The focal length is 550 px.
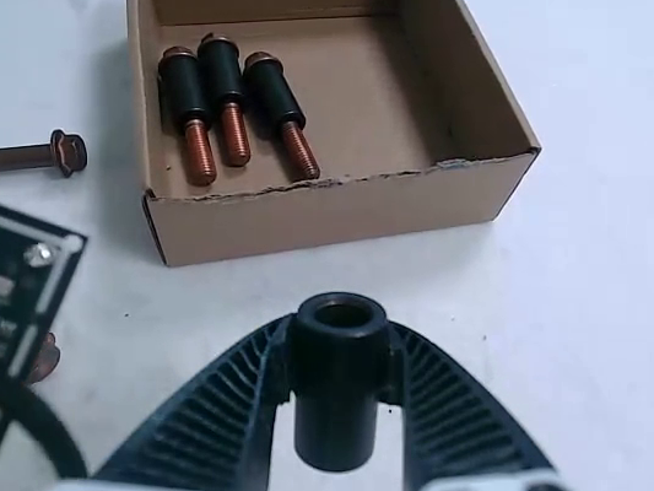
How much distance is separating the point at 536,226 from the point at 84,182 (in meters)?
0.206

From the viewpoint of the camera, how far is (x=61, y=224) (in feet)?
0.779

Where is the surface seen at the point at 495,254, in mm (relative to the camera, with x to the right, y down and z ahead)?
(76, 4, 246)

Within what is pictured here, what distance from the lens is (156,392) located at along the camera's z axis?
20.4 cm

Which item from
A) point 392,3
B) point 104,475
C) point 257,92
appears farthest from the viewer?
point 392,3

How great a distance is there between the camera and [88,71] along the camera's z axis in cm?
28.5

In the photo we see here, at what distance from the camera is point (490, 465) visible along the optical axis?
0.272 ft

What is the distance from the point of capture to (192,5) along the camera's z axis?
0.964 feet

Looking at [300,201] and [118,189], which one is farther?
[118,189]

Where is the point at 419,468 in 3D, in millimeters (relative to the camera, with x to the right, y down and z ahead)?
(14, 34, 84)

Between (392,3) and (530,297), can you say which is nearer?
(530,297)

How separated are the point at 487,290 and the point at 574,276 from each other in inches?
1.69

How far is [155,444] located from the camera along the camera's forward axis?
0.090 m

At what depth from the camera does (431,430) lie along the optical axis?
0.092 meters

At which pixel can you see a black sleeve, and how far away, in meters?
[341, 393], 0.123 meters

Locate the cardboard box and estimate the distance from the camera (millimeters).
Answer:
(329, 212), 217 millimeters

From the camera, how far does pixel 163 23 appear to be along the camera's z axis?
0.300 m

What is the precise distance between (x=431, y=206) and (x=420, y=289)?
35 mm
